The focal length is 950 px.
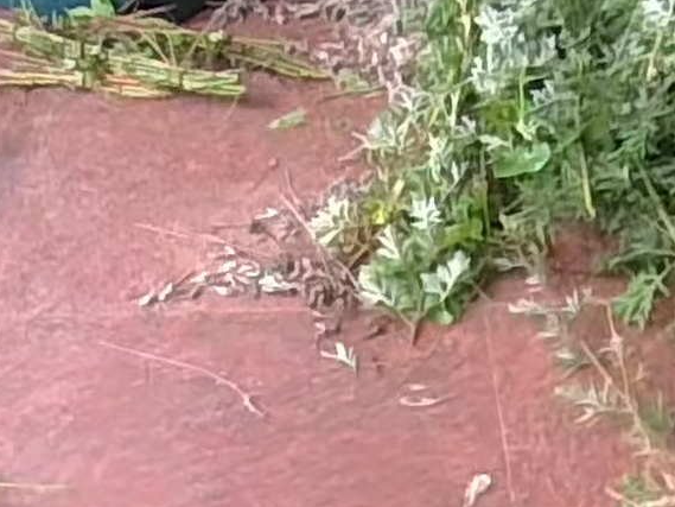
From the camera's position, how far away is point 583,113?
103.4 centimetres

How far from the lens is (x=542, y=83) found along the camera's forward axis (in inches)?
41.87

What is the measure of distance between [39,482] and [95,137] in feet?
1.705

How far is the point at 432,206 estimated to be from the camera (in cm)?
109.8

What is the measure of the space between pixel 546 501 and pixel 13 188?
0.759 meters

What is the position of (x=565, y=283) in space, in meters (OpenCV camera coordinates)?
(0.254, 0.033, 1.072)

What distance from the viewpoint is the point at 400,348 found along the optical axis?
1.023 meters

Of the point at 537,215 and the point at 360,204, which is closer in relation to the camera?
the point at 537,215

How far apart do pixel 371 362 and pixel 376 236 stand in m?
0.163

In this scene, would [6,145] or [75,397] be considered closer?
[75,397]

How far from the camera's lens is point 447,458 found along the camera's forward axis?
0.929 metres

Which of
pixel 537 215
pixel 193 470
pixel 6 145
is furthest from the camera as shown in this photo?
pixel 6 145

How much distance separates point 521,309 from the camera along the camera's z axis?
104.9cm

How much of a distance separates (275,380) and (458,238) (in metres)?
0.259

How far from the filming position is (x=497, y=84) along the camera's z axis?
1063mm

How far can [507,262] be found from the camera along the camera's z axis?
1.069 metres

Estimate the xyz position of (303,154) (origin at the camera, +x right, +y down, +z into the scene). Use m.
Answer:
(-0.045, -0.129, 1.247)

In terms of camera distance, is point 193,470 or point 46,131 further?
point 46,131

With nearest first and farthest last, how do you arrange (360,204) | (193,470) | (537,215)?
(193,470) → (537,215) → (360,204)

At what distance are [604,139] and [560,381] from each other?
263mm

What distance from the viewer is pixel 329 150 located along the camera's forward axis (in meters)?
1.249

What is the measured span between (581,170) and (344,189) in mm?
298

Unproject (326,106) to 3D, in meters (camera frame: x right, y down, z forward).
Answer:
(-0.015, -0.202, 1.312)
